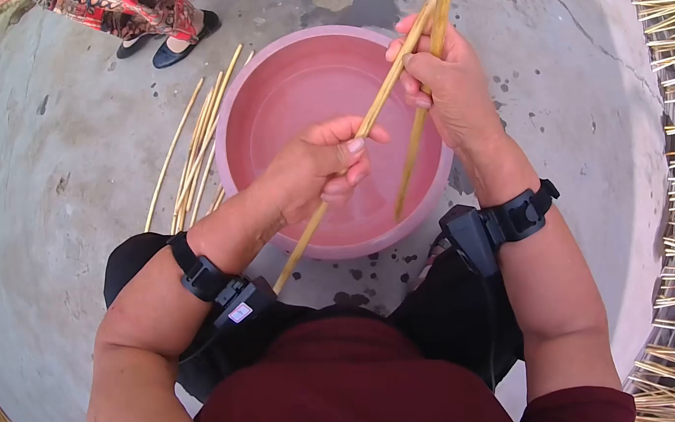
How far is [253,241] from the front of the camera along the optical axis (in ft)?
0.880

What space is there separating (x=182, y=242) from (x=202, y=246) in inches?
0.97

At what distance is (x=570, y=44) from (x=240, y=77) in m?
1.084

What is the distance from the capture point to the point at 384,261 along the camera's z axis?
2.375 feet

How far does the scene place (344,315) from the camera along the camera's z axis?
16.88 inches

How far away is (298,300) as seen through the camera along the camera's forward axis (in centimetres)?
73.3

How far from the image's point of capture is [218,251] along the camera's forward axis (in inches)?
9.93

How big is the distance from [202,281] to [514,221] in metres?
0.274

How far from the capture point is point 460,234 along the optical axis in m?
0.243

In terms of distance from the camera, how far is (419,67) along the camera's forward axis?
0.207 m

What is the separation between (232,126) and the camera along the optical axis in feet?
1.963

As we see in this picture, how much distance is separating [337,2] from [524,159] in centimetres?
77.3

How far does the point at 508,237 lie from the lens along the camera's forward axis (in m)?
0.232

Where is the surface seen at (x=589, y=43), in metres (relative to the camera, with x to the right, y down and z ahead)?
(0.955, -0.597, 0.701)

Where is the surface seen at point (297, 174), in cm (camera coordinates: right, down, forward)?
(-3.4, -3.0, 24.8)

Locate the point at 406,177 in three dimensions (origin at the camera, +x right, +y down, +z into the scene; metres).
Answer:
(0.085, -0.040, 0.367)

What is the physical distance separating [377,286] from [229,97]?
1.813ft

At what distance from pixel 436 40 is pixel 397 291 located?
625 mm
